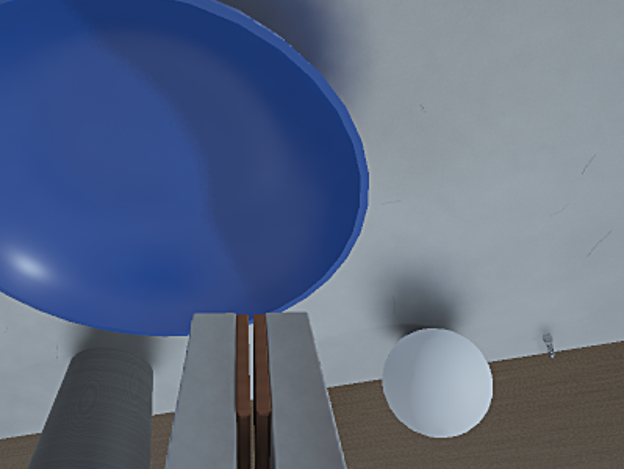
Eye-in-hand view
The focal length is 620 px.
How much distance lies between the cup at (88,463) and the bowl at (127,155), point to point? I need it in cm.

16.4

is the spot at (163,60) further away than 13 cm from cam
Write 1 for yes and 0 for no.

1

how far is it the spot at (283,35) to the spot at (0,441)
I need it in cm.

196.2

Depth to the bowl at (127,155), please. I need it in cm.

25.1

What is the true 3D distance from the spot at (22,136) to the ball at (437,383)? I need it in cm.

22.5

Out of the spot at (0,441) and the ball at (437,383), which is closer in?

ball at (437,383)

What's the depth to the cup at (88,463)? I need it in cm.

30.6

